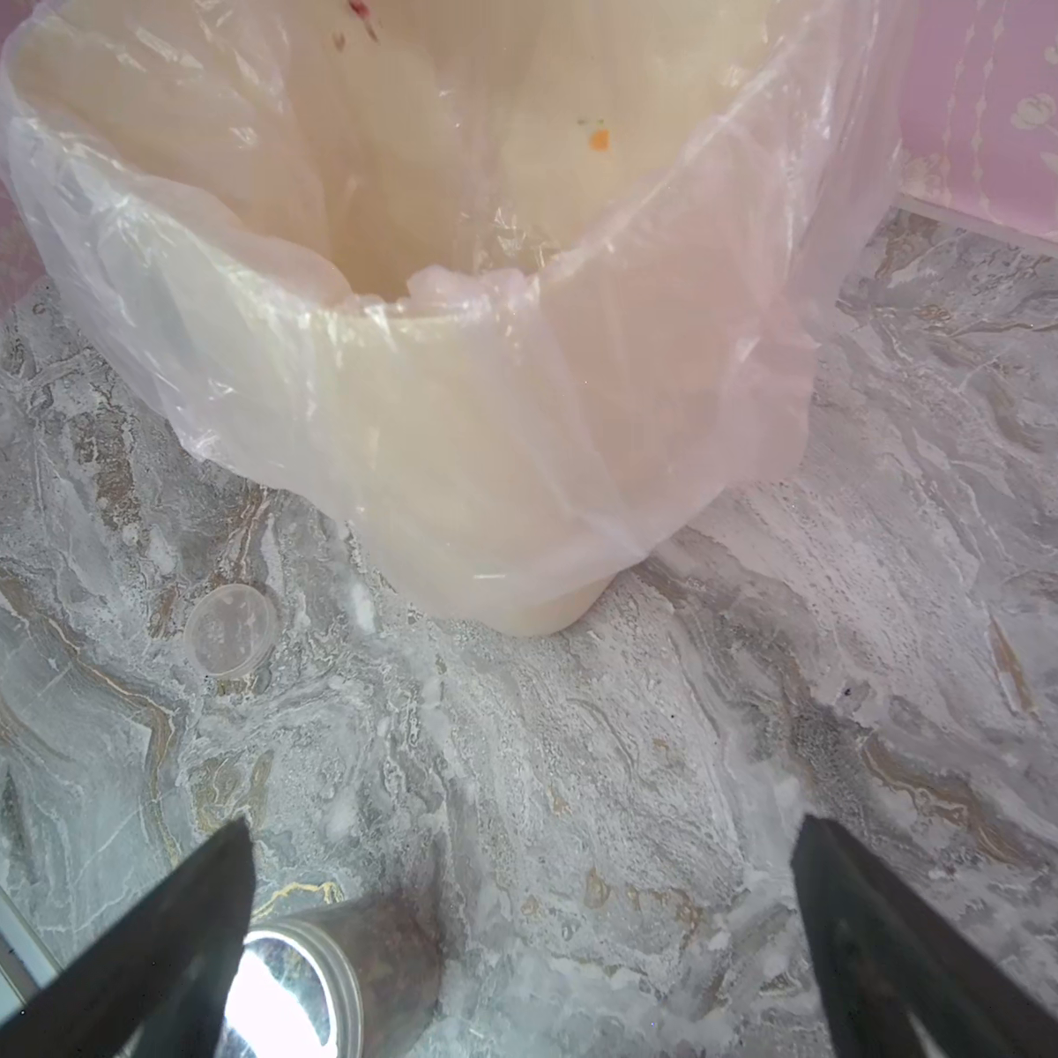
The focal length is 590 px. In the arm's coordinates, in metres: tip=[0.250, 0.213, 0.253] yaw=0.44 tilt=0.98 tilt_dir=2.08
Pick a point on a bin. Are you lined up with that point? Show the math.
Bin: at (497, 439)
Going straight down, the gripper lands at: (567, 873)
Error right in the picture ≈ -0.004 m
Error up in the picture ≈ 0.073 m
Picture right, in the arm's axes = (cos(yaw), sin(yaw)) = (cos(0.44), sin(0.44)) = (0.905, 0.426)
Picture up, in the arm's axes = (-sin(yaw), cos(yaw)) = (-0.426, 0.905)
Move = error right × picture right + error up × picture up = -0.004 × (0.905, 0.426) + 0.073 × (-0.426, 0.905) = (-0.035, 0.064) m
Goal = tip + move = (0.250, 0.213) + (-0.035, 0.064) = (0.215, 0.277) m
Length of the move = √((-0.035)² + 0.064²) = 0.073 m
Lined up (within 0.02 m)? 0.073 ≥ 0.02, so no
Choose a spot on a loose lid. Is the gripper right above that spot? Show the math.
Loose lid: at (228, 631)
Going straight down, the gripper lands at: (567, 873)
Error right in the picture ≈ -0.211 m
Error up in the picture ≈ 0.124 m
Picture right, in the arm's axes = (cos(yaw), sin(yaw)) = (cos(0.44), sin(0.44)) = (0.905, 0.426)
Picture up, in the arm's axes = (-sin(yaw), cos(yaw)) = (-0.426, 0.905)
Move = error right × picture right + error up × picture up = -0.211 × (0.905, 0.426) + 0.124 × (-0.426, 0.905) = (-0.244, 0.022) m
Goal = tip + move = (0.250, 0.213) + (-0.244, 0.022) = (0.006, 0.235) m
Length of the move = √((-0.244)² + 0.022²) = 0.245 m
Lined up (within 0.02 m)? 0.245 ≥ 0.02, so no
